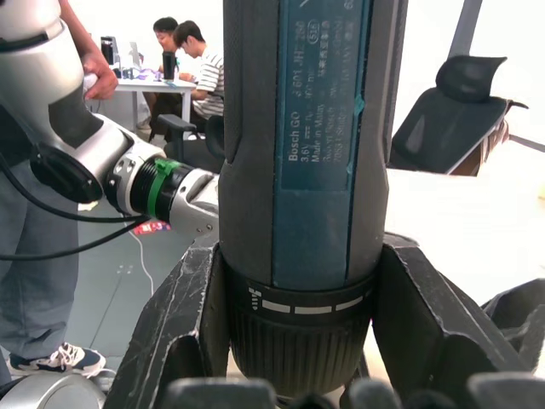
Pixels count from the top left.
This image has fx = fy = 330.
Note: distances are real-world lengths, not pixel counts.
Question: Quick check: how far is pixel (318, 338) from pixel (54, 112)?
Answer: 27.0 centimeters

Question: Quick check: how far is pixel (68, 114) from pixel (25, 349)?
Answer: 89.9 centimeters

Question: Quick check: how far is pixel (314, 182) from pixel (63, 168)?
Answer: 27.1 centimeters

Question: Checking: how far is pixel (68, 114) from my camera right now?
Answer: 25.9 centimeters

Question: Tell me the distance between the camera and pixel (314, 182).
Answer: 6.3 centimeters

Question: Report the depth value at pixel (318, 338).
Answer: 7.4 centimeters

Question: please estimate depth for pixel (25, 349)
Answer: 86.1 centimeters

